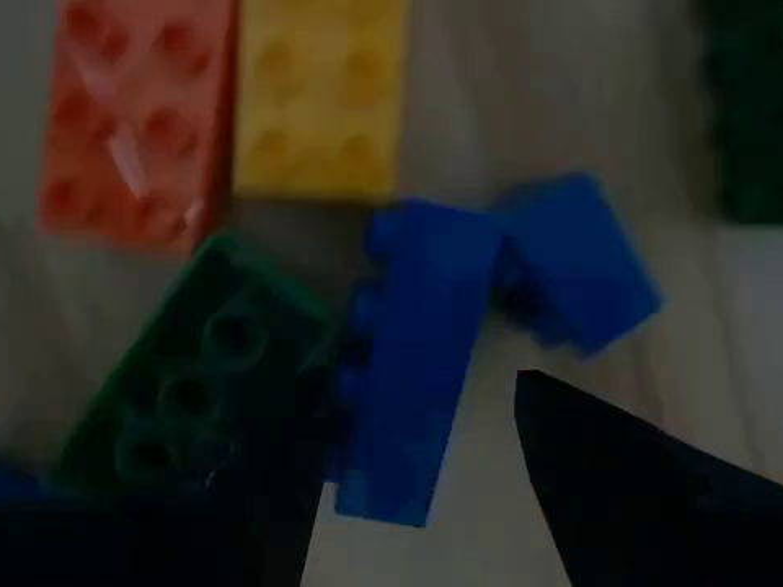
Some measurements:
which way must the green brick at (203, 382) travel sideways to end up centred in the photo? right
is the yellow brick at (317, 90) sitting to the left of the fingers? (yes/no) yes
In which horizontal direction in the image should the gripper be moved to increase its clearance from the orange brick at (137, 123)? right
